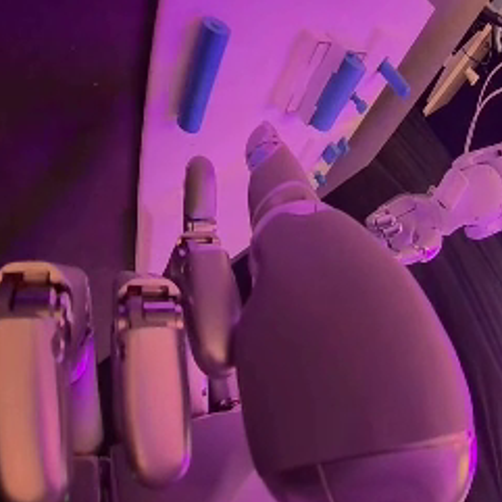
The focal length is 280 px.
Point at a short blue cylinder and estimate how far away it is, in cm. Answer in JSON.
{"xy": [213, 36], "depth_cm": 10.8}
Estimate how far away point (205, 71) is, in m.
0.118
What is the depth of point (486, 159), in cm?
34.1
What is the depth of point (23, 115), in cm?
8.5
